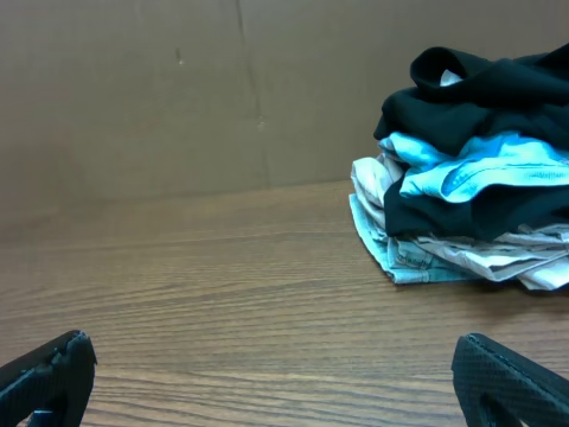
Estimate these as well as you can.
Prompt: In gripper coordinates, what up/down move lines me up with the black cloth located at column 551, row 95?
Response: 1.2 in up.

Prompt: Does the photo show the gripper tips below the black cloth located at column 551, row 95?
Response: Yes.

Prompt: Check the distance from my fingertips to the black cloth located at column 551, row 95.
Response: Approximately 12.9 in.

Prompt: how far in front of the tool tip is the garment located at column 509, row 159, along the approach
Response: Approximately 8.8 in.

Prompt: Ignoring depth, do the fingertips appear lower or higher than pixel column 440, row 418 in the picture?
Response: Higher.

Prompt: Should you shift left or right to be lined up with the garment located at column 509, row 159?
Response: Right.

